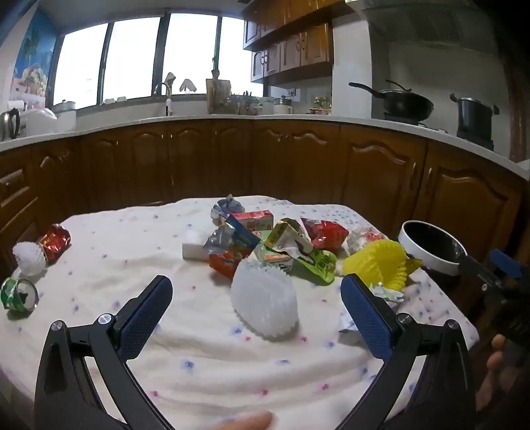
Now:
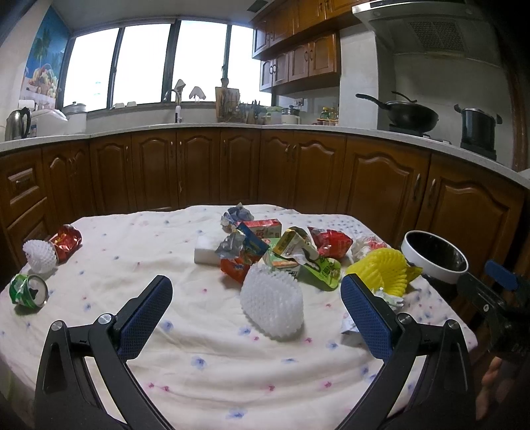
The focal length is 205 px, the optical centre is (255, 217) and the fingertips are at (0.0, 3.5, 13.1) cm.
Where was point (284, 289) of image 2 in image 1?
[276, 286]
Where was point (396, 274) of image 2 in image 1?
[395, 267]
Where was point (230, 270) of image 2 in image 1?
[219, 265]
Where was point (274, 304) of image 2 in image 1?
[266, 302]
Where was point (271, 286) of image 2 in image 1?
[262, 283]
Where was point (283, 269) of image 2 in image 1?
[275, 263]
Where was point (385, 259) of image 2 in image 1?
[384, 252]
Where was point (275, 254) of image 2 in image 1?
[267, 248]
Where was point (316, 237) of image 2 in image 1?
[310, 228]
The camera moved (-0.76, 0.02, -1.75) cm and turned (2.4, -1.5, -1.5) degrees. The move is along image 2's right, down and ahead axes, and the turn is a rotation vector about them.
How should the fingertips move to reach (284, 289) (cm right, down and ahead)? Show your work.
Same point in image 1: (276, 286)
Lens distortion: small
Without the rotation = (276, 286) rotated by (-2.4, 1.5, 1.5) degrees = (280, 297)
Parallax in y = 297 - 289 = 8 px, too small to triangulate
Depth by eye ≈ 21.7 cm
Right of the camera ≈ 3.2 cm
Down from the camera ≈ 8.1 cm
Offset = (right, down, depth) - fingertips = (3.2, 8.1, 21.7) - (0.0, 3.5, 13.1) = (3.2, 4.6, 8.6) cm
Between the fingers? no
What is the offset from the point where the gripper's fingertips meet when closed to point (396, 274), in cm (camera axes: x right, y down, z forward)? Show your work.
Same point in image 1: (395, 267)
Lens distortion: too large to triangulate
Depth by eye ≈ 23.8 cm
Right of the camera ≈ 20.7 cm
Down from the camera ≈ 8.3 cm
Offset = (right, down, depth) - fingertips = (20.7, 8.3, 23.8) - (0.0, 3.5, 13.1) = (20.7, 4.8, 10.7) cm
Between the fingers? no
